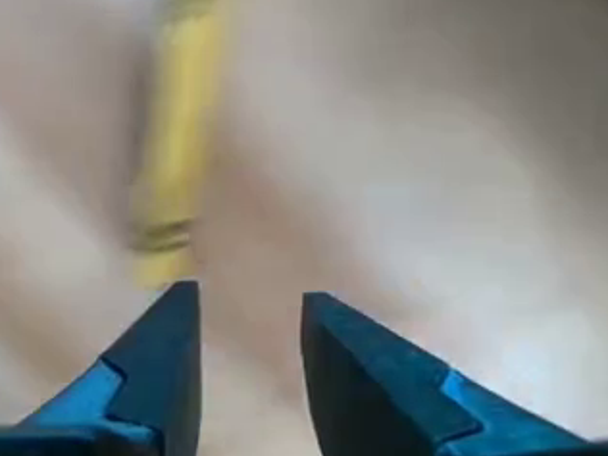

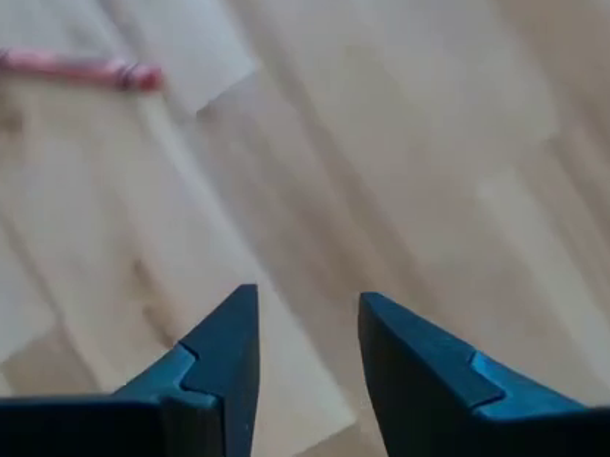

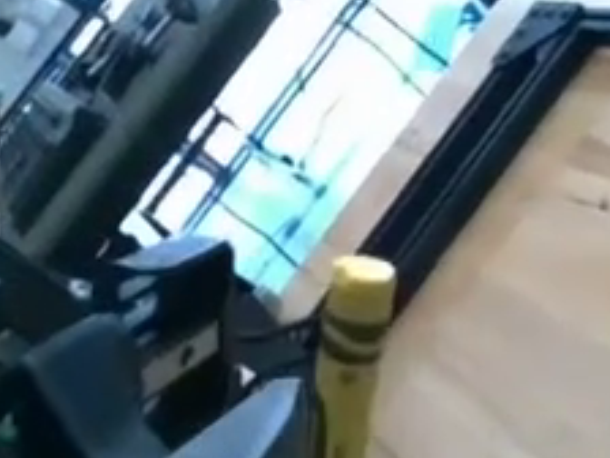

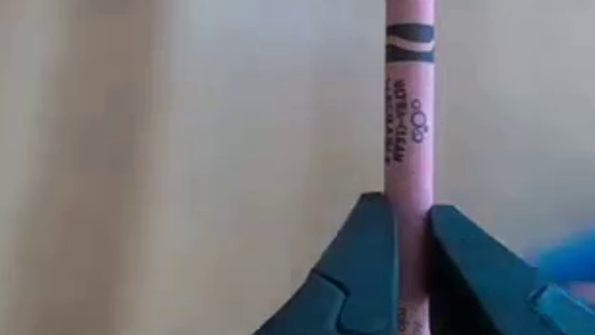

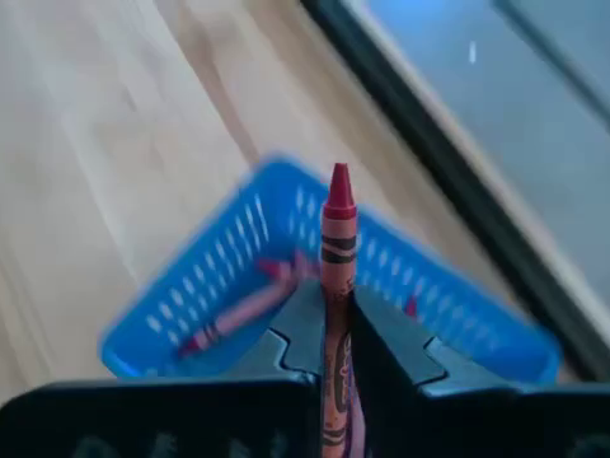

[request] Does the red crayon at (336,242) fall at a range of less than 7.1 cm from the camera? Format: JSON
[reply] {"result": false}
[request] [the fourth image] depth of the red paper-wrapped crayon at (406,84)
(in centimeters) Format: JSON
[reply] {"result_cm": 9.7}
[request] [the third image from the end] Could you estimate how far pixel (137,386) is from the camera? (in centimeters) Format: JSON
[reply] {"result_cm": 18.7}
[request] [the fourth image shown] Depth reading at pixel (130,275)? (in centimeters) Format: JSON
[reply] {"result_cm": 23.5}
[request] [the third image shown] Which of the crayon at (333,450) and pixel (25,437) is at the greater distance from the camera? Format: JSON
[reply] {"result": "pixel (25,437)"}
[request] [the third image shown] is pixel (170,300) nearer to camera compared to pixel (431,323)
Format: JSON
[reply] {"result": true}
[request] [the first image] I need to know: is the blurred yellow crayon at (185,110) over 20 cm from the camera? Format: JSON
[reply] {"result": false}
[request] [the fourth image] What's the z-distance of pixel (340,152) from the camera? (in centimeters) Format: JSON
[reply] {"result_cm": 24.8}
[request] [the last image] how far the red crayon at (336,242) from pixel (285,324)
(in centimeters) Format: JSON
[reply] {"result_cm": 2.7}
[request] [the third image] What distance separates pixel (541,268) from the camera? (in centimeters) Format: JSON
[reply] {"result_cm": 52.8}
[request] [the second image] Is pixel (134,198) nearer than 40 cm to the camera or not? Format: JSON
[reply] {"result": true}
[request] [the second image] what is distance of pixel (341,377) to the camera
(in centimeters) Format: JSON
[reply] {"result_cm": 19.5}
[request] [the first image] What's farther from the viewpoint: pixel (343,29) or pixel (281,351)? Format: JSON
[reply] {"result": "pixel (281,351)"}
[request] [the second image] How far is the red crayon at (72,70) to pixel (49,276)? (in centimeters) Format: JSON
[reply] {"result_cm": 9.2}
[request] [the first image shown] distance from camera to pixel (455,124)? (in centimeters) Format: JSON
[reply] {"result_cm": 11.5}
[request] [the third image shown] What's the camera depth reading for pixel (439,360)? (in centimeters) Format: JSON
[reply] {"result_cm": 55.4}
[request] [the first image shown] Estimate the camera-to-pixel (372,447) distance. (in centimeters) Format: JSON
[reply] {"result_cm": 7.8}
